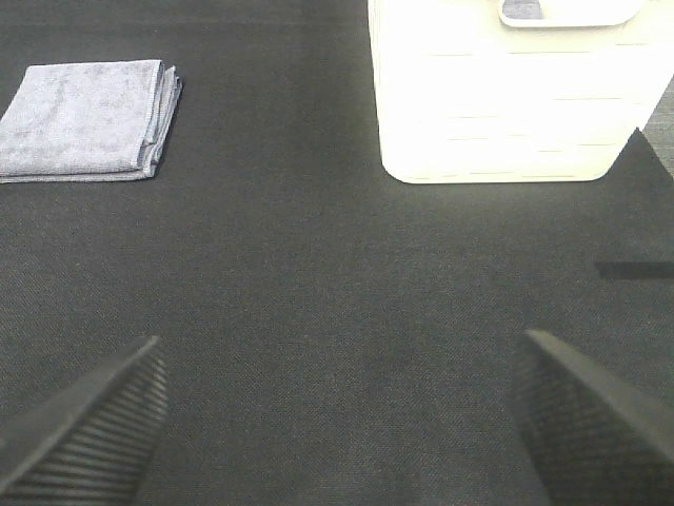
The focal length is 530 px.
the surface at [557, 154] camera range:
45.6cm
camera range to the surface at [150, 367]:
10.4cm
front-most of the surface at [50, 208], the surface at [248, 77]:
The surface at [50, 208]
